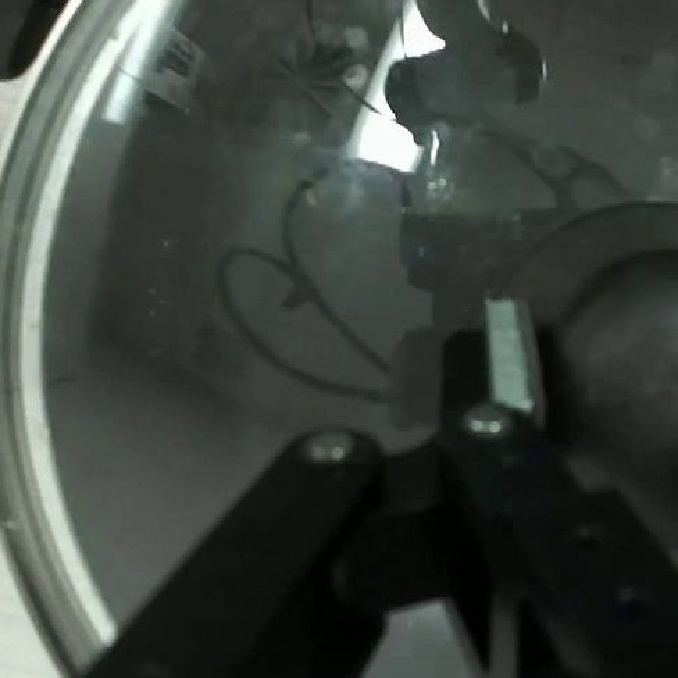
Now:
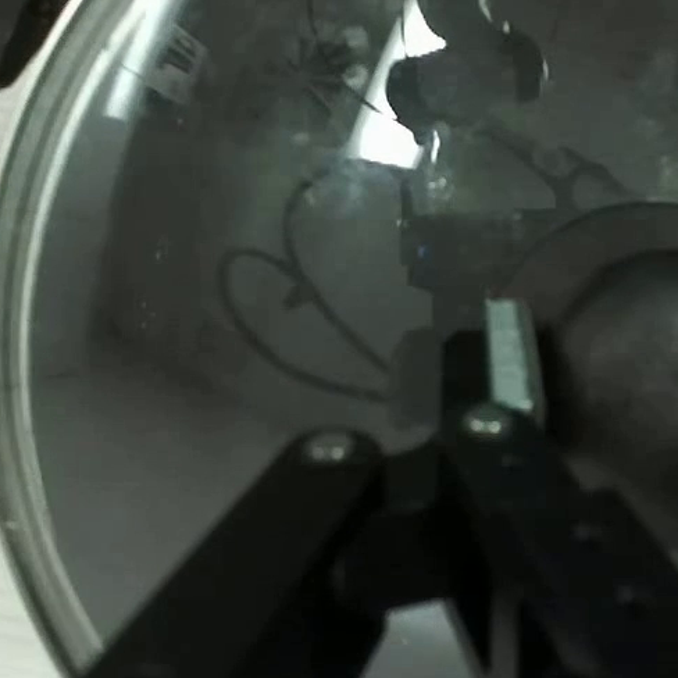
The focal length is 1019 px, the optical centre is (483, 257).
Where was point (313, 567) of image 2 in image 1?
on the gripper
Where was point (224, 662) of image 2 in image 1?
on the gripper
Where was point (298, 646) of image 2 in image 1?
on the gripper
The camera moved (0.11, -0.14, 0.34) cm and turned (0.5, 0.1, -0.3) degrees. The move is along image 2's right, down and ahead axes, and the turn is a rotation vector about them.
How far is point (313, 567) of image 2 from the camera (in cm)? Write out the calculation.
Match in image 1: it moves with the camera, so can't triangulate
Estimated depth ≈ 10.0 cm
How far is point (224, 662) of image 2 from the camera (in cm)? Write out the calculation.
Match in image 1: it moves with the camera, so can't triangulate
Estimated depth ≈ 8.7 cm
